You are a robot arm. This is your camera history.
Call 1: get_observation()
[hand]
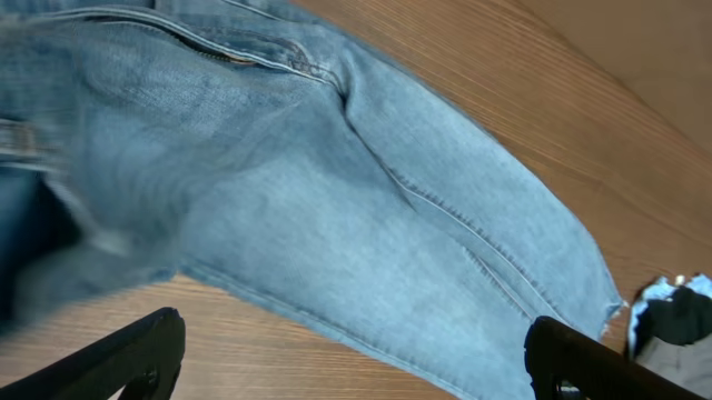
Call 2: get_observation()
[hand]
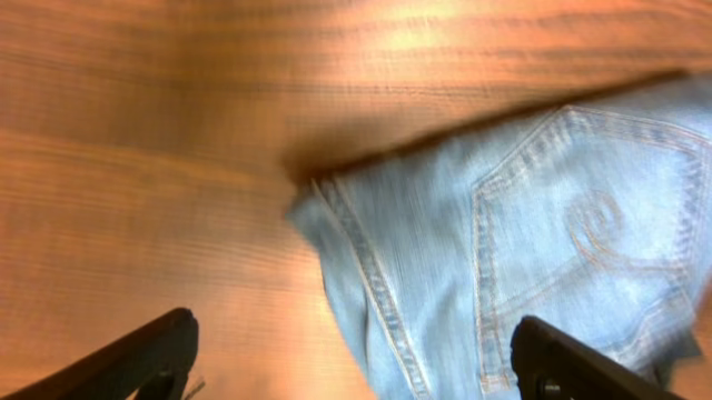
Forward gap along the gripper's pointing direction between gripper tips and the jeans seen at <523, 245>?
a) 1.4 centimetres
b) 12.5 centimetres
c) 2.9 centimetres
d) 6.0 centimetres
b) 12.5 centimetres
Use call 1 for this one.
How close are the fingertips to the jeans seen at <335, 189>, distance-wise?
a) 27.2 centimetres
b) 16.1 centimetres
a) 27.2 centimetres
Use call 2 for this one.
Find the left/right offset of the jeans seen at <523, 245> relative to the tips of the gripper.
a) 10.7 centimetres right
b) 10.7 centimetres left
a) 10.7 centimetres right
